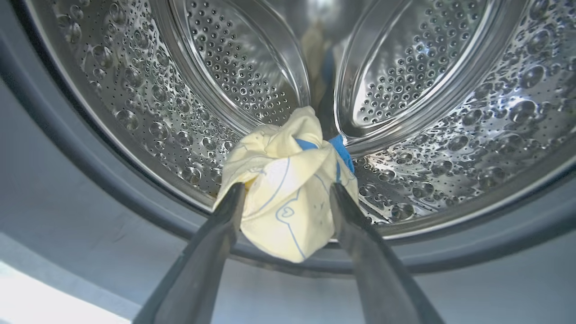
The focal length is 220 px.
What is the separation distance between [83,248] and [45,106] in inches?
3.15

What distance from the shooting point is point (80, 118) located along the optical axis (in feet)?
0.440

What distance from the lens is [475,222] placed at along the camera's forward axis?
0.131m

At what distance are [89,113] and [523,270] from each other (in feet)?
0.868

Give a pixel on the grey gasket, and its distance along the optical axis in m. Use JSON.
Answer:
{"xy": [67, 180], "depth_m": 0.119}

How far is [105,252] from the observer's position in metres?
0.119

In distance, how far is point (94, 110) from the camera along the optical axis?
142mm

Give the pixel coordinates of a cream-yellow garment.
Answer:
[279,148]

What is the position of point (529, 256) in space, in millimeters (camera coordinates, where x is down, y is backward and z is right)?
(51, -105, 123)

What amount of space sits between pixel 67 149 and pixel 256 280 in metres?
0.148

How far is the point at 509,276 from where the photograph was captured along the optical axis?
108mm

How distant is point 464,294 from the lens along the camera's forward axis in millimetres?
116

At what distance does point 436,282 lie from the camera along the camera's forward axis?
5.10 inches

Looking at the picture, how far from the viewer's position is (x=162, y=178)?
0.580 feet

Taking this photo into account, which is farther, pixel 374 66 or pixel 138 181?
pixel 374 66

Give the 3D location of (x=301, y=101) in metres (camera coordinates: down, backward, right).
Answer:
(-0.098, -0.394, 0.025)

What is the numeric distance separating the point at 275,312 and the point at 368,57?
0.357 m

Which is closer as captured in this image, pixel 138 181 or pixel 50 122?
pixel 50 122

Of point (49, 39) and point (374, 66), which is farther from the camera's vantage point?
point (374, 66)
